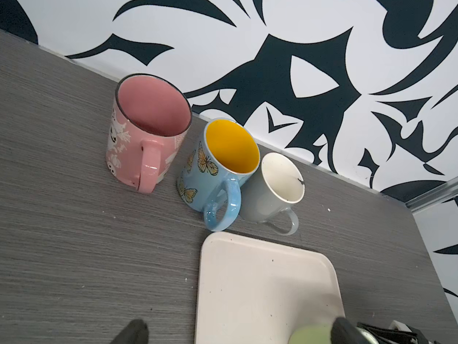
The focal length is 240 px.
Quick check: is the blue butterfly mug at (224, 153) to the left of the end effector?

yes

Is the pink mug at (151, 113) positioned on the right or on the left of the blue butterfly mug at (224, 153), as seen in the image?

left

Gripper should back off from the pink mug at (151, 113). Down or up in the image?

down

